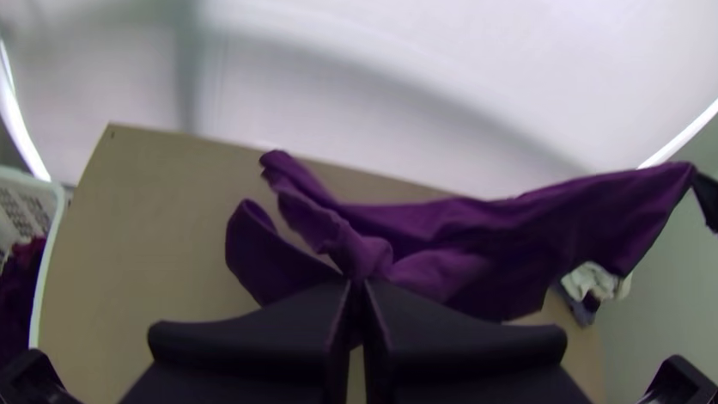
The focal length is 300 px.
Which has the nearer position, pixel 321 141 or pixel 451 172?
pixel 321 141

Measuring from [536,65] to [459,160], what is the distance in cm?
29.2

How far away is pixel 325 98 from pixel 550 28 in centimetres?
41.4

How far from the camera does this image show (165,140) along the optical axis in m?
0.399

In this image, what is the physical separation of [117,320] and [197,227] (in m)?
0.174

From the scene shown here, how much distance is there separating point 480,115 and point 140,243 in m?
0.620

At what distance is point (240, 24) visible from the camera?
1.156 feet

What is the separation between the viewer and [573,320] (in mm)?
565

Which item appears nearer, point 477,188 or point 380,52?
point 380,52

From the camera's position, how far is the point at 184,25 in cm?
32.8

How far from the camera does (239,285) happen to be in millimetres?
350

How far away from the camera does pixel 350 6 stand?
13.68 inches

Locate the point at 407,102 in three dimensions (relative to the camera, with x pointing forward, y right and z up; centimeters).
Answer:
(51.0, 8.8, 17.9)

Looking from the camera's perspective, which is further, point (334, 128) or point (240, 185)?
point (334, 128)

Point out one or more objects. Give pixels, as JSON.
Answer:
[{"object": "white plastic basket", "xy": [50, 247]}]

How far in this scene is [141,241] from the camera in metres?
0.316

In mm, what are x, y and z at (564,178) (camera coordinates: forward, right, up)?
(751, 633, 74)

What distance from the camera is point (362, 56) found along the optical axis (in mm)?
424
